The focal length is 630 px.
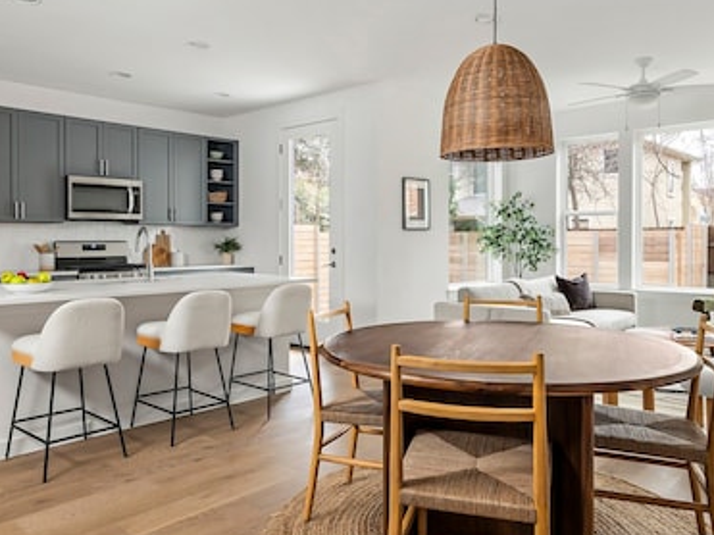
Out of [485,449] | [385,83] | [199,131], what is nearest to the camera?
[485,449]

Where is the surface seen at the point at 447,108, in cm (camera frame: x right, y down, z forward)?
(35, -61, 237)

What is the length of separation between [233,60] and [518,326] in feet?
10.8

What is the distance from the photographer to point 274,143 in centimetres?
674

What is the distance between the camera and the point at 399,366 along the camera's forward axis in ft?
6.03

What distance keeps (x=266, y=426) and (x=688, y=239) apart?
4.97 m

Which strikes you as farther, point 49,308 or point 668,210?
point 668,210

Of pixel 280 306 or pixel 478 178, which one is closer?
pixel 280 306

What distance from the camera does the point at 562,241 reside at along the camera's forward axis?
740 cm

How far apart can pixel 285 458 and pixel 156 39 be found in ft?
9.98

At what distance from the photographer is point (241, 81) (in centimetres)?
561

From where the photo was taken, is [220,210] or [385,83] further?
[220,210]

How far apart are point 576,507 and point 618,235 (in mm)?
5494

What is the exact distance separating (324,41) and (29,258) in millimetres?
3482

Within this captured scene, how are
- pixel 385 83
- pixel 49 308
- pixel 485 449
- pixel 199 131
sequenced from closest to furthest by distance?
1. pixel 485 449
2. pixel 49 308
3. pixel 385 83
4. pixel 199 131

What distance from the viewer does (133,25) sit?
4.14 meters

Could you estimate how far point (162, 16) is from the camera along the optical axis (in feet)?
13.0

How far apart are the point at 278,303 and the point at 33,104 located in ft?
11.6

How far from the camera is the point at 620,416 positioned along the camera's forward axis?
247 centimetres

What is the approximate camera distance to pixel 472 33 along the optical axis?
4326mm

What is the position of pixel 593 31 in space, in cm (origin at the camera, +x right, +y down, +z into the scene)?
(165, -165, 432)

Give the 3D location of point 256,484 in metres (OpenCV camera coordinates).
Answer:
(-0.48, 1.02, 3.06)

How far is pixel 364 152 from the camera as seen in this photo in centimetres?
586
